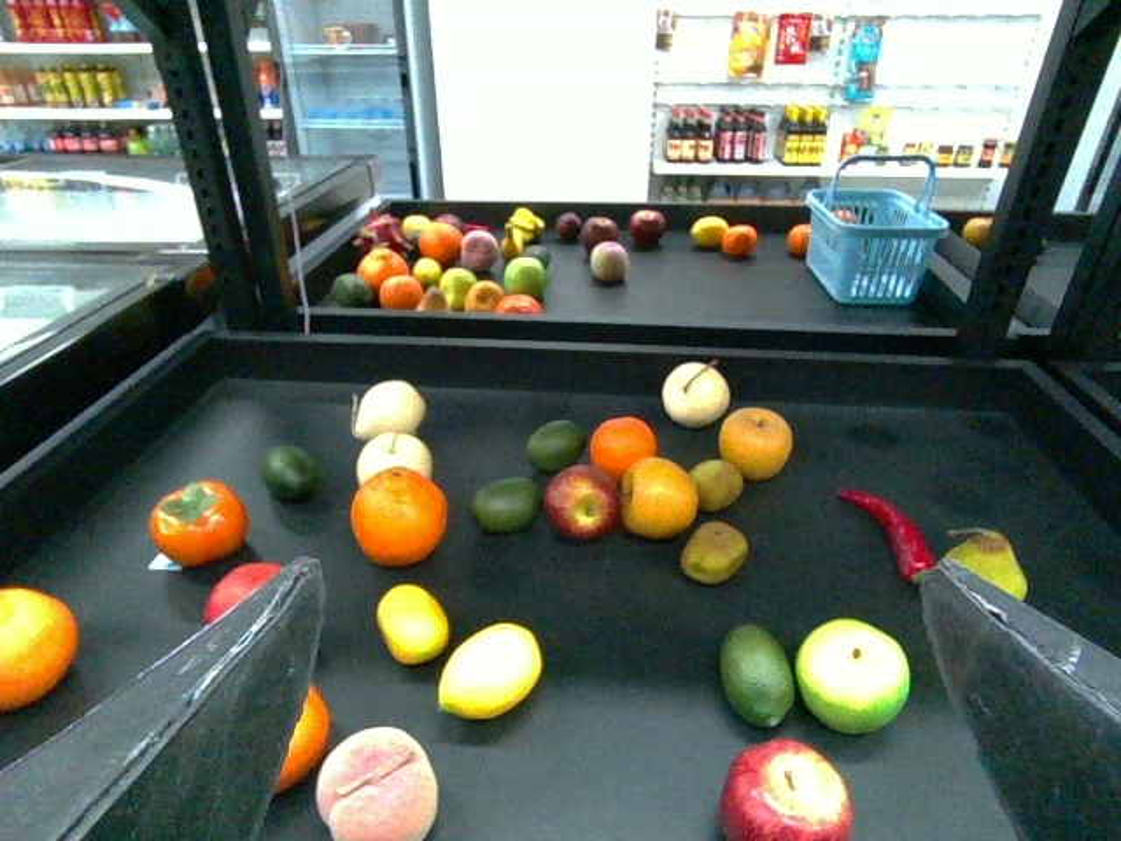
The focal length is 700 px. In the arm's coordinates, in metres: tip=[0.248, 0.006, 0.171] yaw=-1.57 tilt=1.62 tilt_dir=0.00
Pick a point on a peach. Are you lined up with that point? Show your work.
Peach: at (379, 782)
Going straight down, the gripper lands: below the picture
Offset right in the picture ~ -0.136 m
Offset up in the picture ~ 0.218 m
Picture right, in the arm's axes = (cos(yaw), sin(yaw)) = (cos(-1.57), sin(-1.57)) = (0.001, -1.000)
Picture up, in the arm's axes = (-sin(yaw), cos(yaw)) = (1.000, 0.001)
Move = offset right * picture right + offset up * picture up = -0.136 * (0.001, -1.000) + 0.218 * (1.000, 0.001) = (0.218, 0.136) m
New position = tip + move = (0.248, 0.006) + (0.218, 0.136) = (0.466, 0.142) m
Distance to move = sqrt(0.218**2 + 0.136**2) = 0.257 m
Lined up (within 0.02 m)? 0.257 >= 0.02, so no
